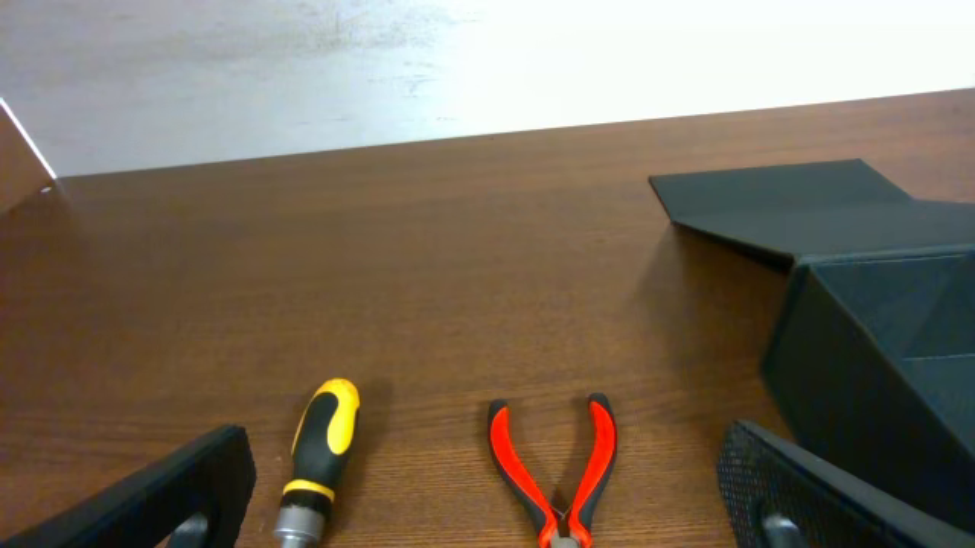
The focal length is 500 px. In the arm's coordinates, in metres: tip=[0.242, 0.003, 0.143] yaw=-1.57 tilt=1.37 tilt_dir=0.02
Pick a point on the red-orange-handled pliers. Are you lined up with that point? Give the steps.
Red-orange-handled pliers: pixel (515, 474)
Spot straight below the gripper: below the image
Offset right in the image ≈ 0.001 m
Offset up in the image ≈ 0.078 m
Image right, in the arm's axes = (cos(yaw), sin(yaw)) = (cos(-1.57), sin(-1.57)) = (0.001, -1.000)
Image up, in the arm's axes = (-sin(yaw), cos(yaw)) = (1.000, 0.001)
Move = offset right × image right + offset up × image up = 0.001 × (0.001, -1.000) + 0.078 × (1.000, 0.001) = (0.078, -0.001) m
Goal = tip + move = (0.242, 0.003) + (0.078, -0.001) = (0.320, 0.002) m
Distance to move = √(0.078² + (-0.001)²) = 0.078 m
Lined up (within 0.02 m)? 0.078 ≥ 0.02, so no
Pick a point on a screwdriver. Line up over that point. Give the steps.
Screwdriver: pixel (326, 426)
Spot straight below the gripper: below the image
Offset right in the image ≈ -0.094 m
Offset up in the image ≈ 0.098 m
Image right, in the arm's axes = (cos(yaw), sin(yaw)) = (cos(-1.57), sin(-1.57)) = (0.001, -1.000)
Image up, in the arm's axes = (-sin(yaw), cos(yaw)) = (1.000, 0.001)
Move = offset right × image right + offset up × image up = -0.094 × (0.001, -1.000) + 0.098 × (1.000, 0.001) = (0.098, 0.094) m
Goal = tip + move = (0.242, 0.003) + (0.098, 0.094) = (0.340, 0.097) m
Distance to move = √(0.098² + 0.094²) = 0.136 m
Lined up already (within 0.02 m)? 0.136 ≥ 0.02, so no
